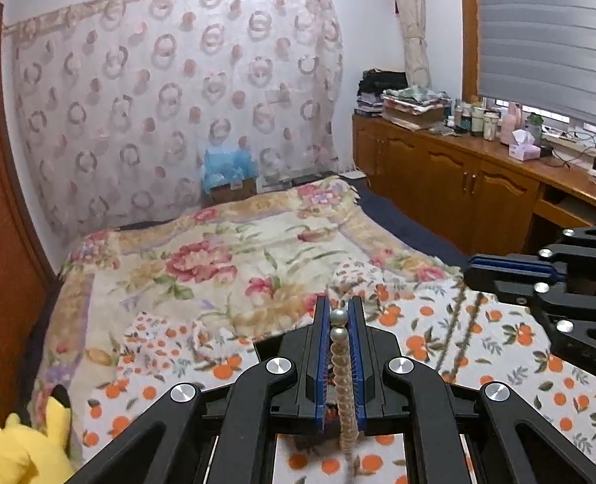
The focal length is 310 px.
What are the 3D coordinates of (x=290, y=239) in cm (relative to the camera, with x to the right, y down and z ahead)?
(-2.9, -0.7, 119.2)

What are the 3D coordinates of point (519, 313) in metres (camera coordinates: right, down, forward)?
(0.350, 0.120, 0.395)

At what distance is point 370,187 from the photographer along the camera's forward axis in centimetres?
231.3

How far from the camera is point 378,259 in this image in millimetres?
1027

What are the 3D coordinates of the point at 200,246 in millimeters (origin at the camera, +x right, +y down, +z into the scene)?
(-394, 18, 1211)

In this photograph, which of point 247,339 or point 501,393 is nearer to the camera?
point 501,393

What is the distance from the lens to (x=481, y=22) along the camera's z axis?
4.374 feet

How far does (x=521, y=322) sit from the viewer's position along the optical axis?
0.38 m

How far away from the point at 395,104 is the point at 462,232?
0.88 meters

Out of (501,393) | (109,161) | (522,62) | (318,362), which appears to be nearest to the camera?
(501,393)

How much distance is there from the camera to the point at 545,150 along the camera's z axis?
1158 mm

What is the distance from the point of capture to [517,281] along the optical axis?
136mm

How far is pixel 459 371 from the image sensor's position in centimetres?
33.4

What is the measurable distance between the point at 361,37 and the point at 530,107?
4.347ft

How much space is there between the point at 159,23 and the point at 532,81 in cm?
227.1

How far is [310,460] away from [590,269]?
31.0cm

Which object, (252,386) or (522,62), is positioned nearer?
(252,386)

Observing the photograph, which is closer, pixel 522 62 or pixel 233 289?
pixel 233 289

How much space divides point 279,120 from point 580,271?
2.12 m

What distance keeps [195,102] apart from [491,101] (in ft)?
6.34

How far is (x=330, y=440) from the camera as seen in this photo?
0.952ft

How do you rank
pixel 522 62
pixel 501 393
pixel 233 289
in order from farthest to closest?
pixel 522 62 > pixel 233 289 > pixel 501 393

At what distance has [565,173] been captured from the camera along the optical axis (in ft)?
3.23
